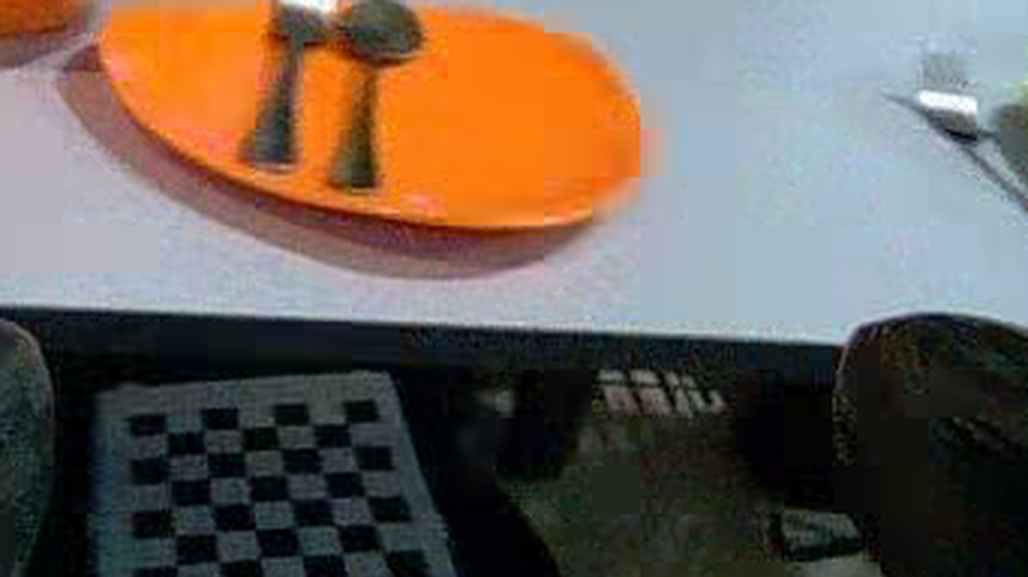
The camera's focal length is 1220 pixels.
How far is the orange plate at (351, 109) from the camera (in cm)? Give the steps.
Physical span ≈ 20.4 cm
Opposite edges: (117, 92), (641, 132)
Span in pixels = √((641 - 117)² + (132 - 92)²) = 526 px
Depth = focal length · physical span / span in pixels = 1220 · 20.4 / 526 = 47.3 cm
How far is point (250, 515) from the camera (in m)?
0.942
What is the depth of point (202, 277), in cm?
37.9
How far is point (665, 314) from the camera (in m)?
0.402
